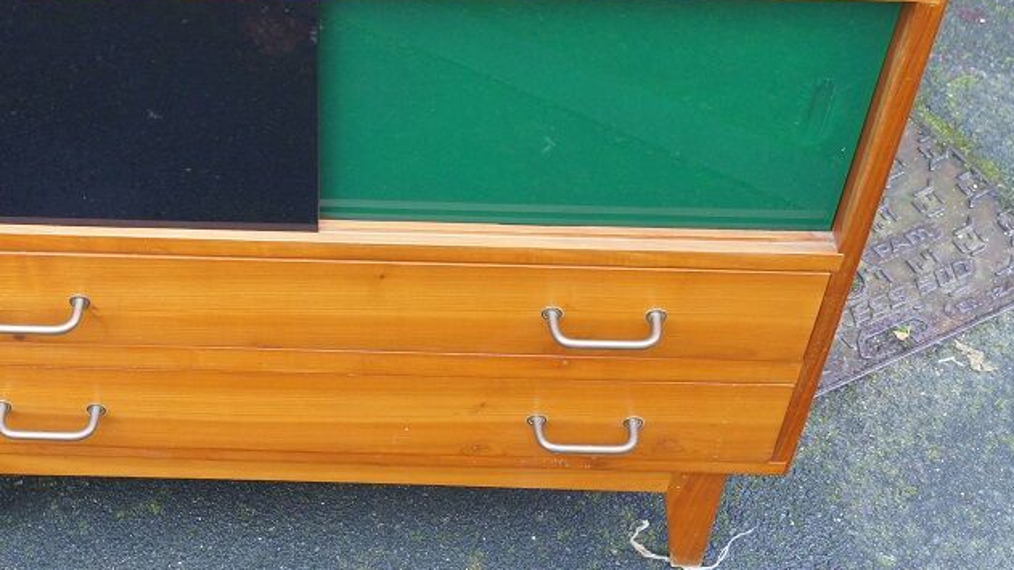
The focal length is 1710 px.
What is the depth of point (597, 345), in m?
1.575
